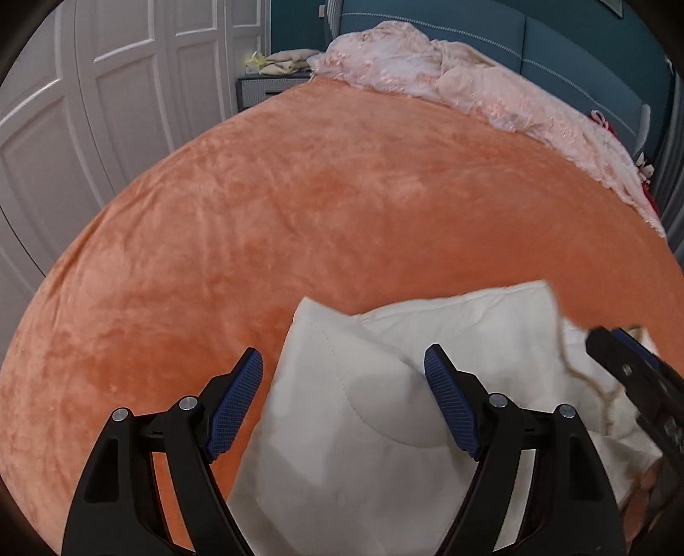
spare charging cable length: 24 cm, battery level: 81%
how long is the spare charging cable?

The spare charging cable is 24 cm long.

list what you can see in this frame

An orange bed cover, a bunched pale pink cloth, a white cloth, a blue headboard, white paneled doors, a small nightstand with cloth on it, and black gripper parts.

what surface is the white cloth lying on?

It's lying on a bed with an orange cover.

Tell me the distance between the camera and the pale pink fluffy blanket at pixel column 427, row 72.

63.9cm.

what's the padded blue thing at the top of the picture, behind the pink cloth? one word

Headboard

